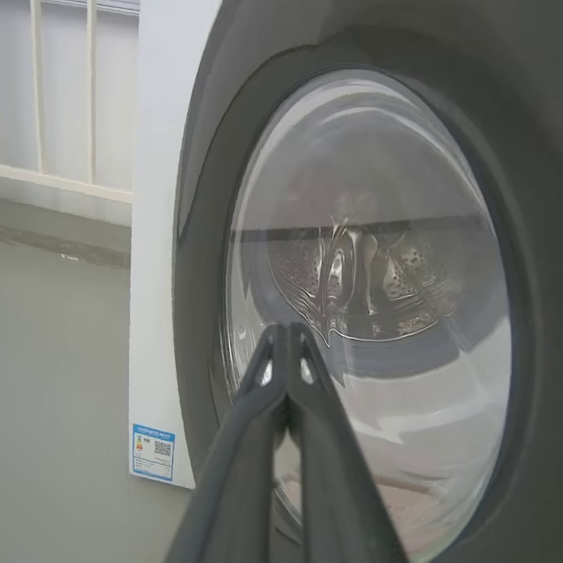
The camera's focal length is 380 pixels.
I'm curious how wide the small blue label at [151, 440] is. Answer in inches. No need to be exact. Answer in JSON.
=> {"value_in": 3}
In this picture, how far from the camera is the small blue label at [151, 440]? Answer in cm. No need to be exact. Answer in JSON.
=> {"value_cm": 61}
